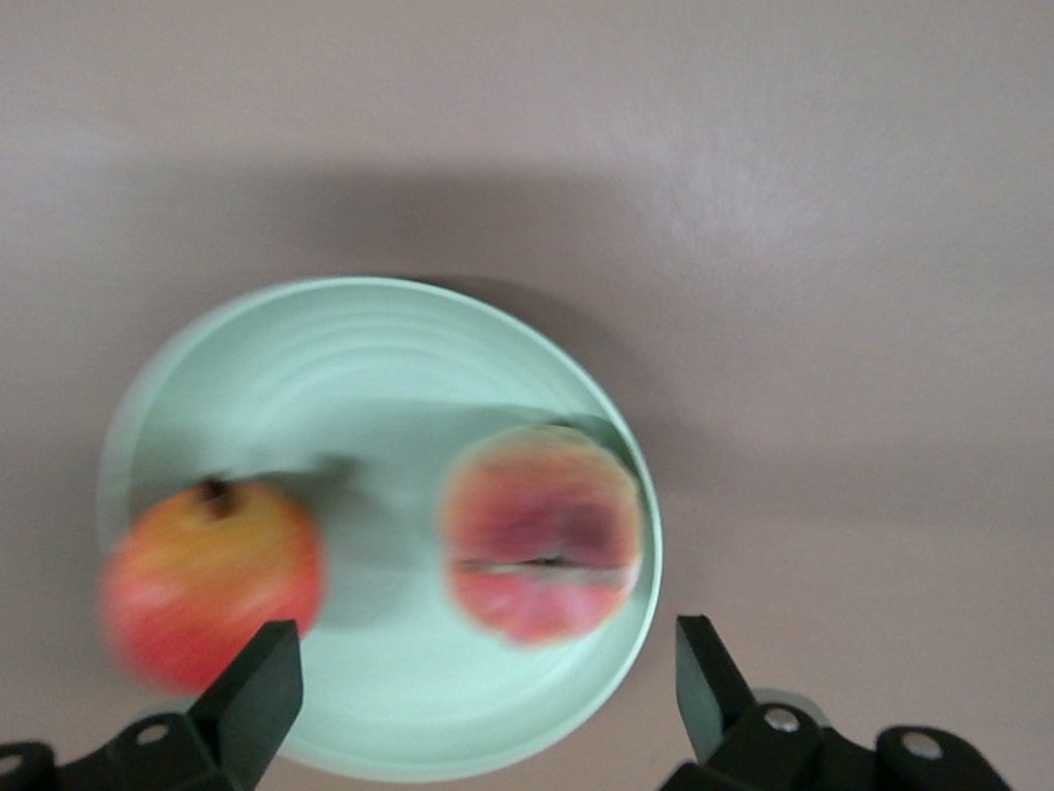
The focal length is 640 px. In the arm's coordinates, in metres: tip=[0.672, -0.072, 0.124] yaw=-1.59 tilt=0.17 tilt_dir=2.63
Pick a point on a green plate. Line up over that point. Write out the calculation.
Green plate: pixel (341, 388)
Going straight down, the gripper lands at: (513, 521)
Offset right in the picture: about -0.079 m
Offset up in the picture: about 0.033 m
Picture right, in the arm's axes = (cos(yaw), sin(yaw)) = (cos(-1.59), sin(-1.59)) = (-0.019, -1.000)
Picture up, in the arm's axes = (-sin(yaw), cos(yaw)) = (1.000, -0.019)
Move = offset right * picture right + offset up * picture up = -0.079 * (-0.019, -1.000) + 0.033 * (1.000, -0.019) = (0.035, 0.078) m
New position = tip + move = (0.672, -0.072) + (0.035, 0.078) = (0.707, 0.006) m
Length of the move = sqrt(0.035^2 + 0.078^2) = 0.085 m
Lined up to begin with (within 0.02 m)? 0.085 >= 0.02, so no
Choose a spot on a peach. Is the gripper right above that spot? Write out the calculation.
Peach: pixel (539, 510)
Going straight down, the gripper lands at: (513, 521)
Offset right in the picture: about 0.009 m
Offset up in the picture: about 0.004 m
Picture right, in the arm's axes = (cos(yaw), sin(yaw)) = (cos(-1.59), sin(-1.59)) = (-0.019, -1.000)
Picture up, in the arm's axes = (-sin(yaw), cos(yaw)) = (1.000, -0.019)
Move = offset right * picture right + offset up * picture up = 0.009 * (-0.019, -1.000) + 0.004 * (1.000, -0.019) = (0.004, -0.009) m
New position = tip + move = (0.672, -0.072) + (0.004, -0.009) = (0.676, -0.081) m
Length of the move = sqrt(0.004^2 + (-0.009)^2) = 0.010 m
Lined up (within 0.02 m)? 0.010 < 0.02, so yes
